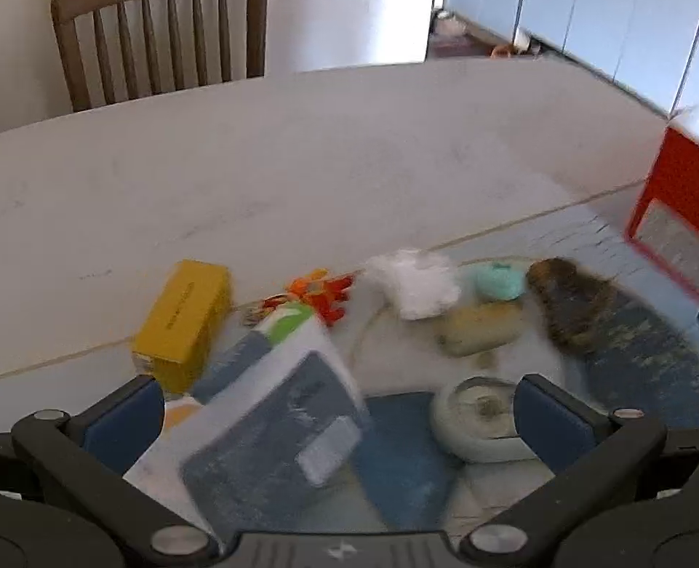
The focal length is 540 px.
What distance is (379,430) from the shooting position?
26.9 centimetres

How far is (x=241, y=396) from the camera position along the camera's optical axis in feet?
0.694

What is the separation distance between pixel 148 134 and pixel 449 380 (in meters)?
0.341

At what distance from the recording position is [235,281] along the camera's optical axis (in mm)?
337

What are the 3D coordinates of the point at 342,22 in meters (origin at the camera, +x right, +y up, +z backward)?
(-0.014, 0.639, -1.234)

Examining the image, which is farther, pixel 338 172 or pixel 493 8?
pixel 493 8

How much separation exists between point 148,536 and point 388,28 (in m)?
1.421

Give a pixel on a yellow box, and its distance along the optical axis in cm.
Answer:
[182,326], 27.0 cm

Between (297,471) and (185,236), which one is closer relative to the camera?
(297,471)

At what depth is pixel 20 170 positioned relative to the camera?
0.411 m

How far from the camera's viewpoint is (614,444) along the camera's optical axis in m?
0.083

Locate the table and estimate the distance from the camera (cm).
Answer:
[201, 173], 41.7 cm

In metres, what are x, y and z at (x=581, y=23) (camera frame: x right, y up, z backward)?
(1.061, 1.163, -2.111)

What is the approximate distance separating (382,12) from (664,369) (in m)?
1.210

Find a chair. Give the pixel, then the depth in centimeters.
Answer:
(161, 28), 98.9 centimeters

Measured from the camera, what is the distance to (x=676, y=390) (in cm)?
29.6

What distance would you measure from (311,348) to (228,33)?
1.001 metres

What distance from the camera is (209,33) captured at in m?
1.044

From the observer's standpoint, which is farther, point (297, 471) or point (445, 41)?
point (445, 41)

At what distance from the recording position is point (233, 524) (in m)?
0.202
